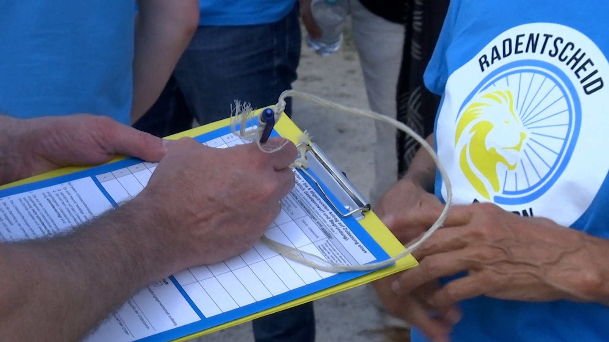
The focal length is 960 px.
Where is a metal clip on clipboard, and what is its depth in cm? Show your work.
Pixel: (334, 184)
Endpoints: (301, 143), (362, 218)
Span in the image = sqrt((362 - 301)^2 + (218 - 143)^2) = 97 px
True span: about 10.0 cm
Distance from the camera = focal length * true span / span in the image = 960 * 10.0 / 97 = 99.0 cm
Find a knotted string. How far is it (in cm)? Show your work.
Pixel: (306, 256)
Endpoints: (236, 101), (419, 245)
Span in the image = sqrt((419 - 236)^2 + (245 - 101)^2) = 233 px
True span: about 22.9 cm
Distance from the camera = focal length * true span / span in the image = 960 * 22.9 / 233 = 94.4 cm
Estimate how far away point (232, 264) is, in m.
0.93
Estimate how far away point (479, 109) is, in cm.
108.0
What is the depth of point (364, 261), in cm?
91.5
